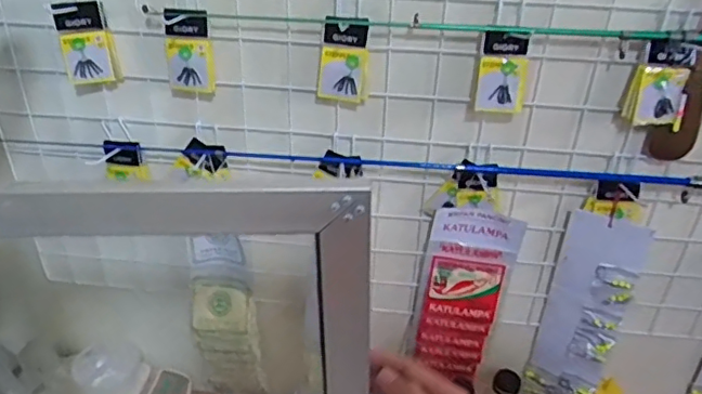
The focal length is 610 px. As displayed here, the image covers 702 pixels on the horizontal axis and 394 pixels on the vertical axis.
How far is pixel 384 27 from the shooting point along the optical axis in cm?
67.1

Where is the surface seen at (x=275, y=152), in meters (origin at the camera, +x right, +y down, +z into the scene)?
(-0.095, -0.057, 0.766)

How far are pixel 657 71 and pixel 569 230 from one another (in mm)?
224

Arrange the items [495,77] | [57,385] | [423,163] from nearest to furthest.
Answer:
[495,77]
[423,163]
[57,385]

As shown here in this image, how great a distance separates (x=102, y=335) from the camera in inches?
39.16

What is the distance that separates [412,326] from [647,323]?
32.5 cm

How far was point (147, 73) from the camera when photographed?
2.401ft

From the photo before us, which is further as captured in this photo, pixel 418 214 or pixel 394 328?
pixel 394 328

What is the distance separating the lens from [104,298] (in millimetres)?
960

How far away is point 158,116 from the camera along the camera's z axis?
762 mm

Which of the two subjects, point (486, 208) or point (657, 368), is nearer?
point (486, 208)

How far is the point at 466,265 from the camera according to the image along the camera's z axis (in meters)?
0.814

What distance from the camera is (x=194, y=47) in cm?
68.9

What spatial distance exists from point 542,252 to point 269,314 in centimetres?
40.3

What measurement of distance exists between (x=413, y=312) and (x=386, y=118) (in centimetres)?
31.1

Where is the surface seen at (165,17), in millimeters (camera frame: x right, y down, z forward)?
(-205, -198, 673)

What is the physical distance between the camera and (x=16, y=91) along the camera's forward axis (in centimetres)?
76.3

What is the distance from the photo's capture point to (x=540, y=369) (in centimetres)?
90.9

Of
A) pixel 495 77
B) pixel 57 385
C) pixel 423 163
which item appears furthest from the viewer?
pixel 57 385

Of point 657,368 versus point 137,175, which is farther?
point 657,368

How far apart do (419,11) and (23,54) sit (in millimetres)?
479

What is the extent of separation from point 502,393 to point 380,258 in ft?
0.937

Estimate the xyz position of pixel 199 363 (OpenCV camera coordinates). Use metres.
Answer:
(-0.247, 0.272, 0.995)
